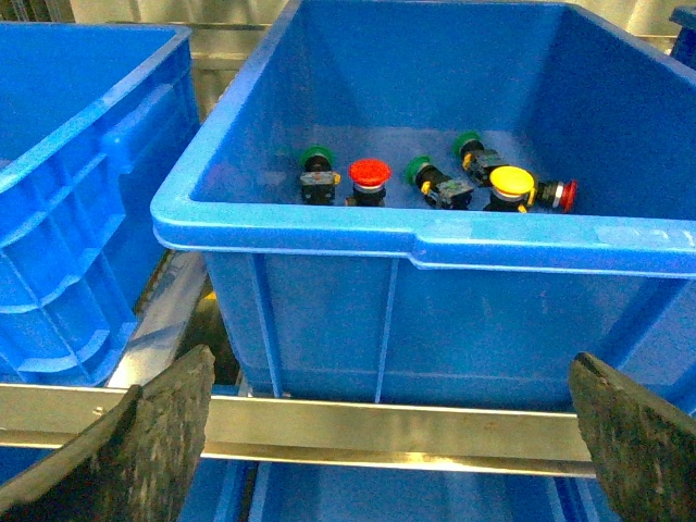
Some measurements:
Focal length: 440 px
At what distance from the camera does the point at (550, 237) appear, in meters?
roughly 0.176 meters

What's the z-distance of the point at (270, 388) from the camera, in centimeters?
roughly 28.9 centimeters

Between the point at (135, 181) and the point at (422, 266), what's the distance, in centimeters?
roughly 24.9 centimeters

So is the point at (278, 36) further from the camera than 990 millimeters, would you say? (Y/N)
N

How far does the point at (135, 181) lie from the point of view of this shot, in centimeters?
roughly 32.7 centimeters

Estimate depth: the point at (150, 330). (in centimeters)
roughly 32.8 centimeters

